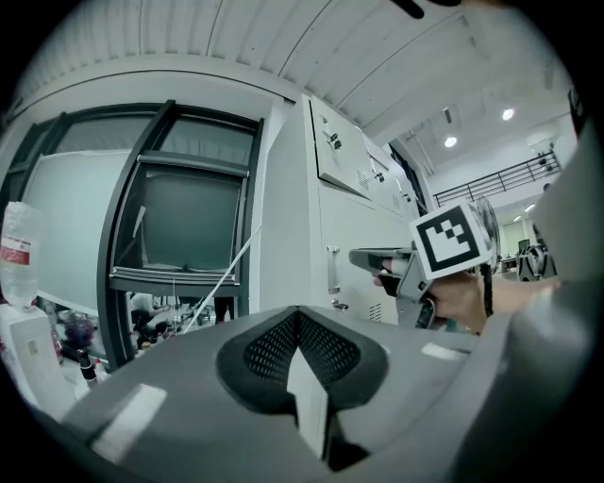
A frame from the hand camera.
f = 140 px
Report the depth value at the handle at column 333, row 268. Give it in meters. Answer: Roughly 0.318 meters
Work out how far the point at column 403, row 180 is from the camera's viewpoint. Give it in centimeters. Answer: Roughly 79.4 centimeters
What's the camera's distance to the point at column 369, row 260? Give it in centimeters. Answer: Roughly 19.5 centimeters
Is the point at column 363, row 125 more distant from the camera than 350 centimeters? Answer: No
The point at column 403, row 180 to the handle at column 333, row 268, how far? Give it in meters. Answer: Roughly 0.910 meters
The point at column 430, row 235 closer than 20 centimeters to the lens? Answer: Yes
